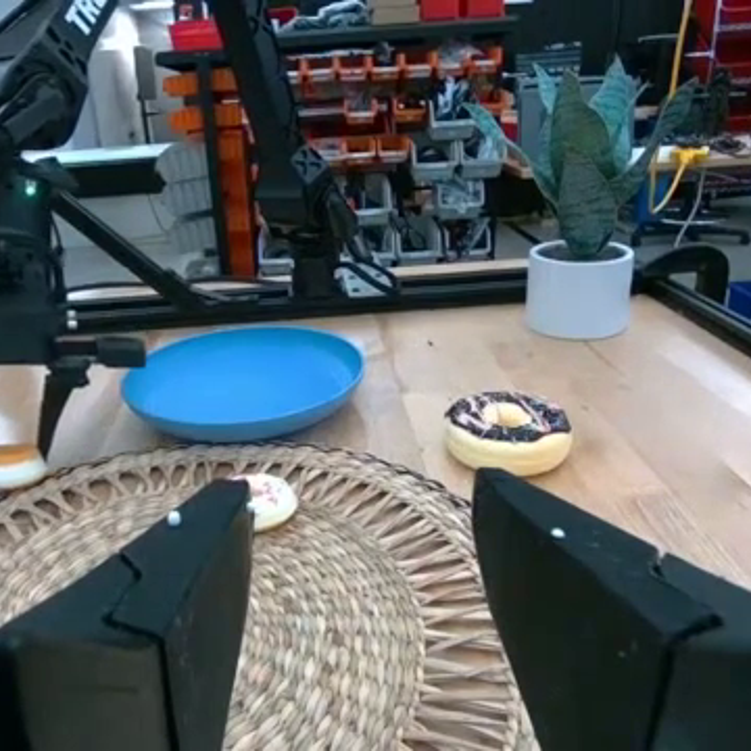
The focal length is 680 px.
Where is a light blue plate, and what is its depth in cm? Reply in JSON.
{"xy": [243, 384], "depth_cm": 58.4}
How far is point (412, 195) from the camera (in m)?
2.32
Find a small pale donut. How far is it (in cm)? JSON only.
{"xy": [507, 430], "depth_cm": 42.4}
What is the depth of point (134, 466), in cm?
45.8
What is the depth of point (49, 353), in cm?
43.2
